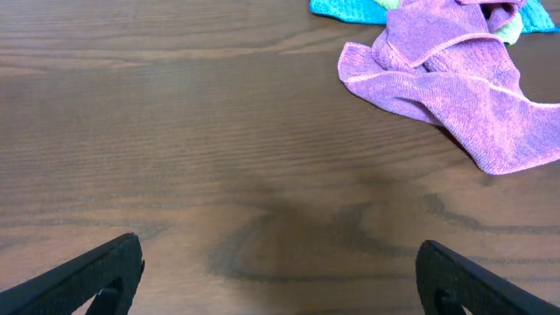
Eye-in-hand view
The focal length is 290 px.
1. How far should the hand move laterally to line up with the blue cloth at (360, 14)? Roughly is fine.
Right 10 centimetres
2. find the forward offset of the blue cloth at (360, 14) from the fingertips along the tool axis
Roughly is fine.
31 centimetres
3. Quick one: in the hand's frame, is the blue cloth at (360, 14) up or down from the tool line, and how far? Roughly is fine.
Up 9 centimetres
